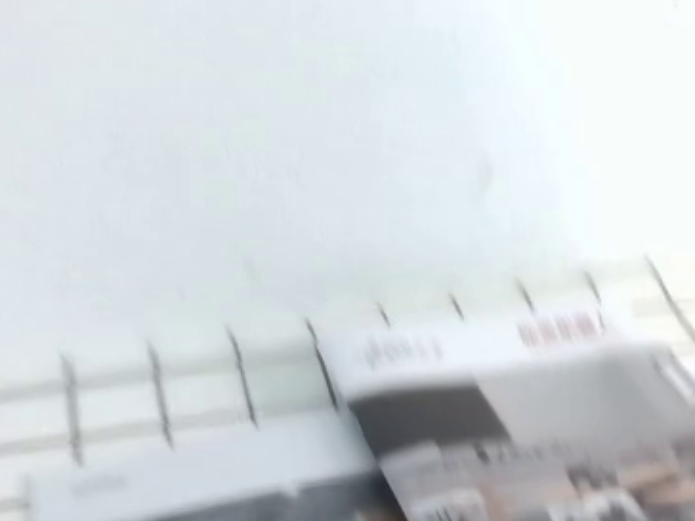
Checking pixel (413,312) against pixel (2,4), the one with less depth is pixel (2,4).
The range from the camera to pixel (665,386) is 68.4 centimetres.
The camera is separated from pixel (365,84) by 64.5 centimetres.
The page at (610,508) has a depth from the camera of 59.4 centimetres.
